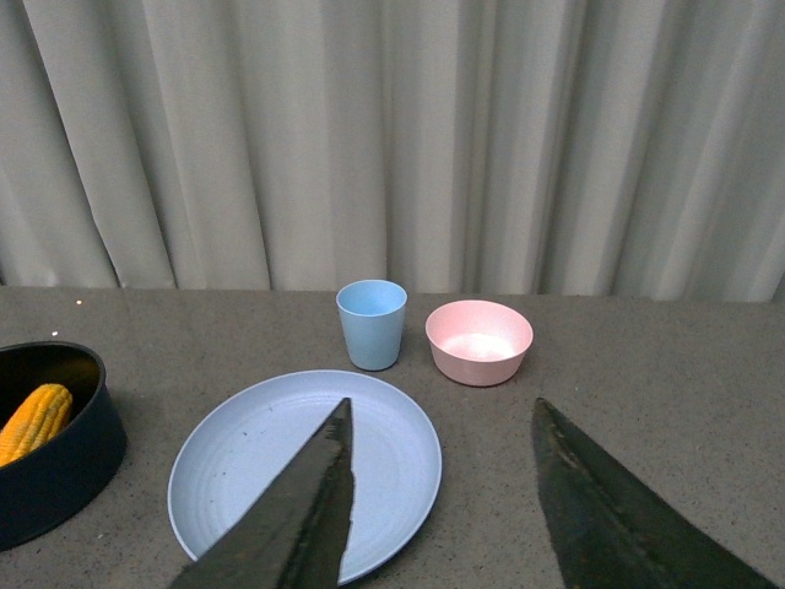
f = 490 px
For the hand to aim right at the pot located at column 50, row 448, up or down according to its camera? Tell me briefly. Down, in its own frame.
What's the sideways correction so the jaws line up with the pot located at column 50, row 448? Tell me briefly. Around 26.8 cm left.
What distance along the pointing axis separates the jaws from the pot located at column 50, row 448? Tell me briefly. Around 18.4 cm to go.
